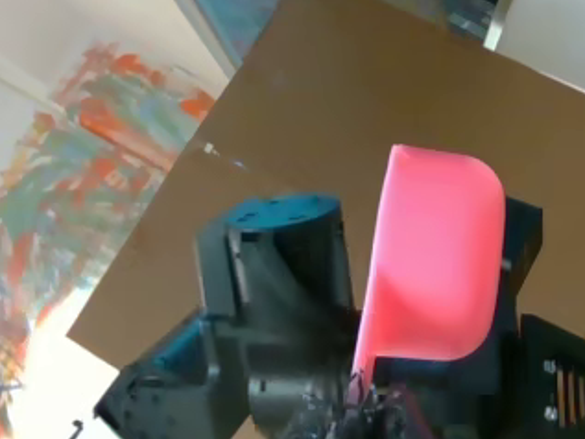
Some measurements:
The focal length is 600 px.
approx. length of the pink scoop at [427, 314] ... 3.9 centimeters
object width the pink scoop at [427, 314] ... 2.4 centimeters
